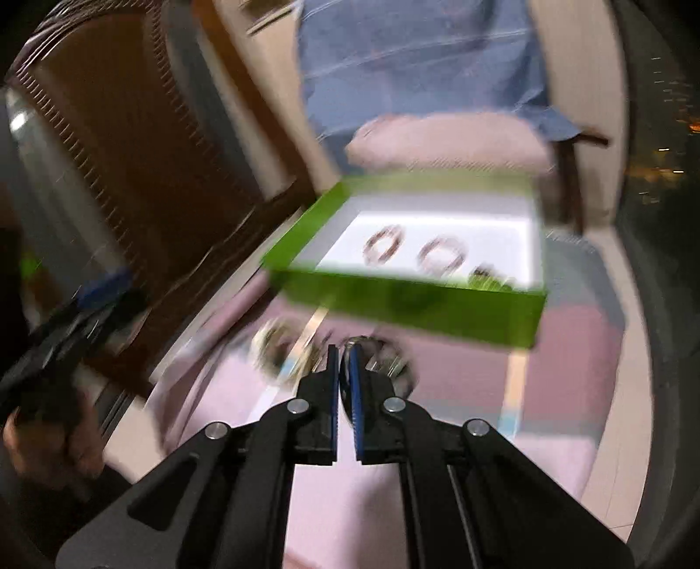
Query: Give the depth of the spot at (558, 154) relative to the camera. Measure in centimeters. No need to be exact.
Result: Around 65 cm
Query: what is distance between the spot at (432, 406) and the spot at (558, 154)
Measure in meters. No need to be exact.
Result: Around 1.00 m
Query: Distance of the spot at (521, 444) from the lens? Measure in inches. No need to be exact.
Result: Around 5 in
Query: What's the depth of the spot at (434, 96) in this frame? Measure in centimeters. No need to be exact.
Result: Around 75 cm
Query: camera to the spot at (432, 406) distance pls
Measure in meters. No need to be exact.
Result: Around 0.18 m
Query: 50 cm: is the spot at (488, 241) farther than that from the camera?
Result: No
